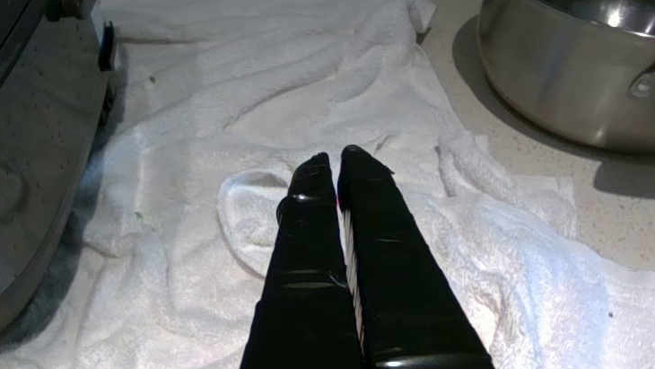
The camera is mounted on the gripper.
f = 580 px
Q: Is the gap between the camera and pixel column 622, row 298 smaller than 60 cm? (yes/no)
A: Yes
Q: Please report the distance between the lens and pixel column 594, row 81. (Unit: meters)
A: 0.440 m
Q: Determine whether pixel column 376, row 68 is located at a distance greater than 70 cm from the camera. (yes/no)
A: No
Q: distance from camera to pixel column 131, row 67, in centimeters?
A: 52.8 cm
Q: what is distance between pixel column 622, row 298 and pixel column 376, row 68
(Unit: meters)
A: 0.281 m
